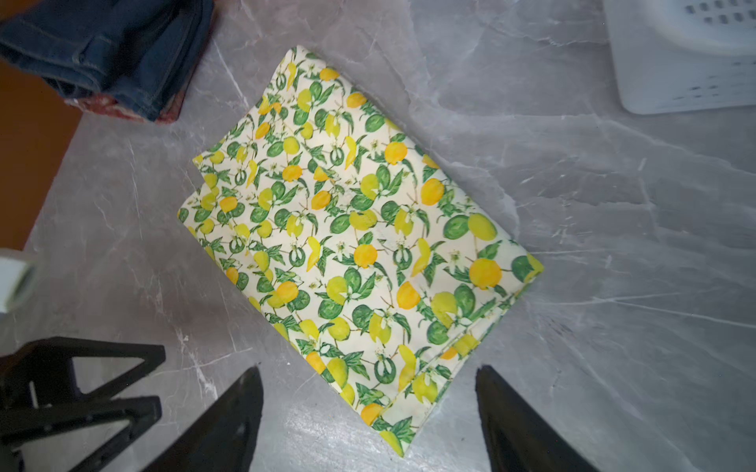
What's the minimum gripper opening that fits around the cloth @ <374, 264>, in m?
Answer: 0.218
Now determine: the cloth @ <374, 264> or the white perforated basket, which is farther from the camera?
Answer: cloth
